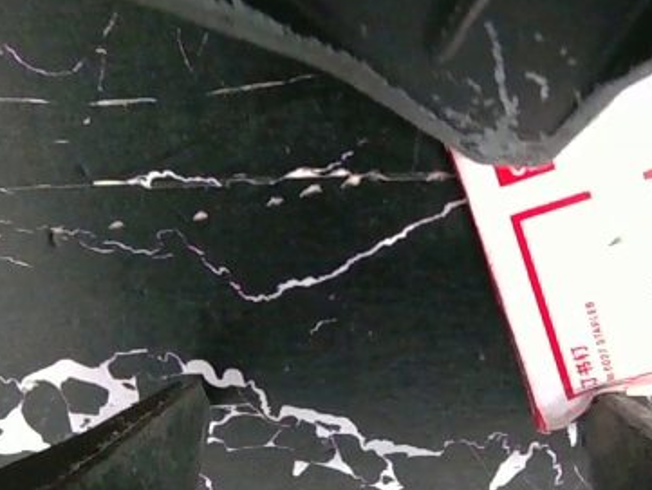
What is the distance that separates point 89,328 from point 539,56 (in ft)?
0.370

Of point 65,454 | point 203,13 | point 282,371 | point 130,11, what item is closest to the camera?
point 203,13

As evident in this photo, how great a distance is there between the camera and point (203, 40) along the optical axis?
0.131 metres

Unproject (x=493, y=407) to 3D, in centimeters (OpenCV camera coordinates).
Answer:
(3.7, 3.5, 14.8)

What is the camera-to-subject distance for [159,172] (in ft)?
0.461

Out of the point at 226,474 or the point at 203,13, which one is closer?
the point at 203,13

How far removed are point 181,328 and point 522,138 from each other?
3.39 inches

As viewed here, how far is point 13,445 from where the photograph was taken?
0.549 feet

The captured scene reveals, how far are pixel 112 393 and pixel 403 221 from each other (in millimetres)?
76

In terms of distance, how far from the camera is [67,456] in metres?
0.102

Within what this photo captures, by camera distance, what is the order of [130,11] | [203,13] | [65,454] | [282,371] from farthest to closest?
1. [282,371]
2. [130,11]
3. [65,454]
4. [203,13]

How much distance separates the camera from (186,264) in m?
0.146

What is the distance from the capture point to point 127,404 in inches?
6.28

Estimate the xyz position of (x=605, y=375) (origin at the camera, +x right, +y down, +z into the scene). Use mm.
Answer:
(55, 25, 131)

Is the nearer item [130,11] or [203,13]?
[203,13]

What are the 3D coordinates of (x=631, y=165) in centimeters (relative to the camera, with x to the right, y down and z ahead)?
(5.2, -1.4, 11.7)

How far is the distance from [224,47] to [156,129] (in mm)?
20

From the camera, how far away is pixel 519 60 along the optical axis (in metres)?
0.079

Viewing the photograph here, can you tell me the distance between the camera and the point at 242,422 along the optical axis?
15.8 centimetres

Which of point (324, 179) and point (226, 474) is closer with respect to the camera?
point (324, 179)

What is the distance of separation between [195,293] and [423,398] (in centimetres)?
5.3

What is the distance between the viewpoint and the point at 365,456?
6.17 inches

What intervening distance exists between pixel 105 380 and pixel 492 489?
0.090m
